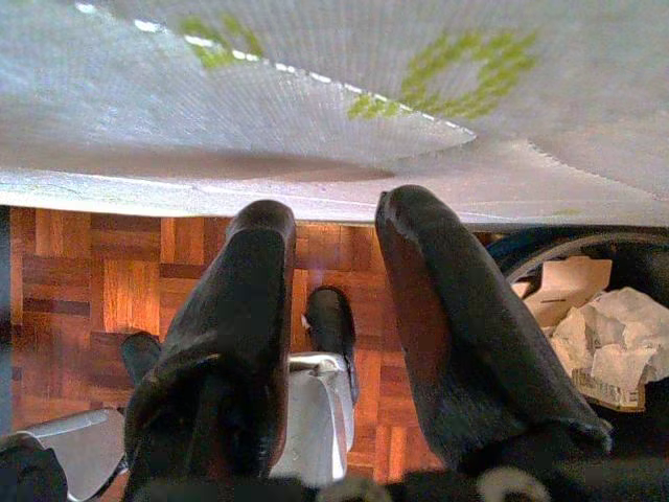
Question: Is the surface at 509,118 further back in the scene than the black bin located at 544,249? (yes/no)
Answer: no

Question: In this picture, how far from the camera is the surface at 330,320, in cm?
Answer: 67.1 centimeters

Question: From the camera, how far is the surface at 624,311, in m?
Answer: 0.463 meters

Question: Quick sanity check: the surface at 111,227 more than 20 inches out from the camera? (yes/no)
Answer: yes

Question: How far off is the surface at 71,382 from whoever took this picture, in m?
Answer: 0.740 meters

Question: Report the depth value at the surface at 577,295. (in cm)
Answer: 47.2 centimeters

